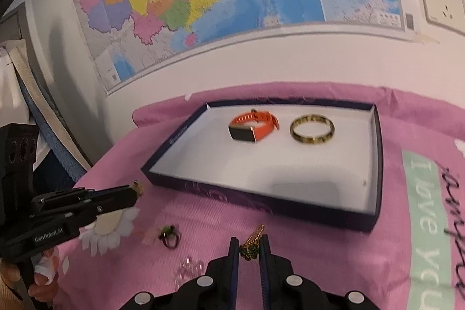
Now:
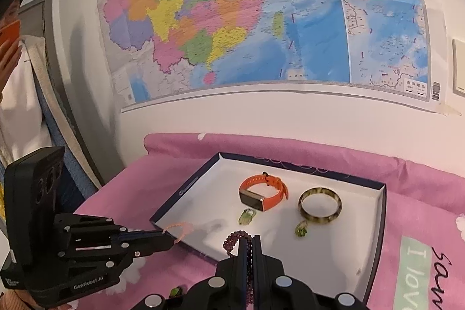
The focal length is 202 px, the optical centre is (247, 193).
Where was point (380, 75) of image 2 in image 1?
[352, 11]
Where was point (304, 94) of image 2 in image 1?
[283, 38]
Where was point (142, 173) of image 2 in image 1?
[132, 142]
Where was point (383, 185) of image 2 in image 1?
[373, 106]
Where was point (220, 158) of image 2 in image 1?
[208, 108]
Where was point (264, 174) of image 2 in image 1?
[252, 111]
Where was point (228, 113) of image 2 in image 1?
[211, 69]
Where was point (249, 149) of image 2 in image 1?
[236, 98]
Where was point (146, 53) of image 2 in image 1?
[126, 31]
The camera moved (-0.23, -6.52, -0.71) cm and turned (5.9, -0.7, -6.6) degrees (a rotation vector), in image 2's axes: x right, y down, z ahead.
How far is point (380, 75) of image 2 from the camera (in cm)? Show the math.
Match in image 1: (352, 11)
Lens distortion: too large to triangulate
Depth ≈ 21.2 cm
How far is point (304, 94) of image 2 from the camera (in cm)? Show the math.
Match in image 1: (283, 38)
Lens distortion: too large to triangulate
Depth ≈ 30.4 cm
